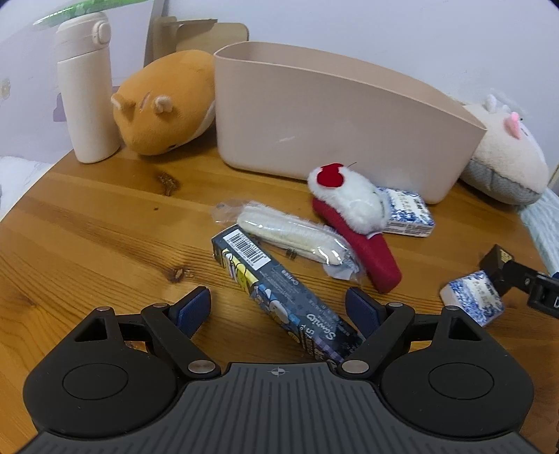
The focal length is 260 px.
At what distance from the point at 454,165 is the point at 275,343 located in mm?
239

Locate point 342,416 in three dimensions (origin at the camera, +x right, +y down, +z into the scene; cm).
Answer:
(1.4, 4.0, 4.3)

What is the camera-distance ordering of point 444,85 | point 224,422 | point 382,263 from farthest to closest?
point 444,85 > point 382,263 > point 224,422

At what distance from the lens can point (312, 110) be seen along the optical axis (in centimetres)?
19.6

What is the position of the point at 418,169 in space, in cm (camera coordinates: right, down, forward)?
(13.9, -5.8, 22.7)

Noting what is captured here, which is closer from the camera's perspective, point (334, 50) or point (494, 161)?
point (494, 161)

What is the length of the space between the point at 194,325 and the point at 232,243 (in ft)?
0.212

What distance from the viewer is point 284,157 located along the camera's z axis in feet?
0.779

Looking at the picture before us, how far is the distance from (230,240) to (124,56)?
557 mm

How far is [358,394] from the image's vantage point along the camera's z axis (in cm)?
5.0

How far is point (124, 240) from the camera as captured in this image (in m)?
0.184

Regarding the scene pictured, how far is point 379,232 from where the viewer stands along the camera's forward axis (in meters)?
0.191

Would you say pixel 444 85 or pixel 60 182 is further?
pixel 444 85

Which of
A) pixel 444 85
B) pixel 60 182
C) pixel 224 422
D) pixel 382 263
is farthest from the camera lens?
pixel 444 85

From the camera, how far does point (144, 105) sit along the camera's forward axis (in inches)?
7.99

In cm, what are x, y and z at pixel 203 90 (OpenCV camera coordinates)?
(-7.7, -14.1, 23.4)

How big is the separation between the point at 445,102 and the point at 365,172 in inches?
7.74

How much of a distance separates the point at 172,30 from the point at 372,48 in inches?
16.77

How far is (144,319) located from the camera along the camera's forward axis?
8.3 cm

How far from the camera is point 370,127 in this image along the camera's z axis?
0.200 metres

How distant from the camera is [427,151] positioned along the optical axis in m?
0.209

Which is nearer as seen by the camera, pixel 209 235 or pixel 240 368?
pixel 240 368

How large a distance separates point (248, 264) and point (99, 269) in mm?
117
